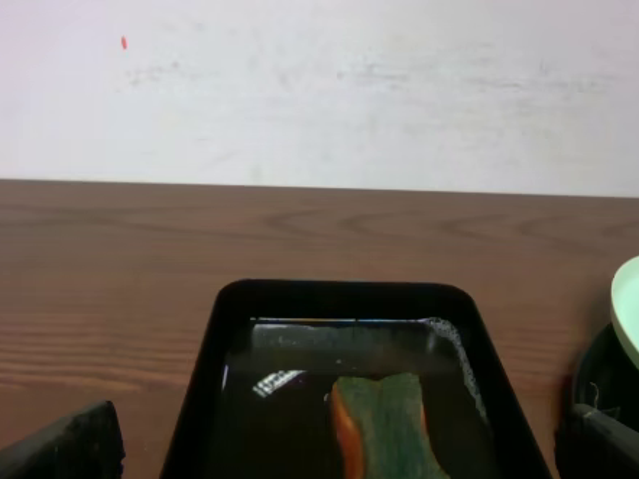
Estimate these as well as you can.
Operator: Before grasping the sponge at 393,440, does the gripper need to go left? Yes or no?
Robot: no
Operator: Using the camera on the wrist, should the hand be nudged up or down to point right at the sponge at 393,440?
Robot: down
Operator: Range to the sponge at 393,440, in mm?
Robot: approximately 250 millimetres
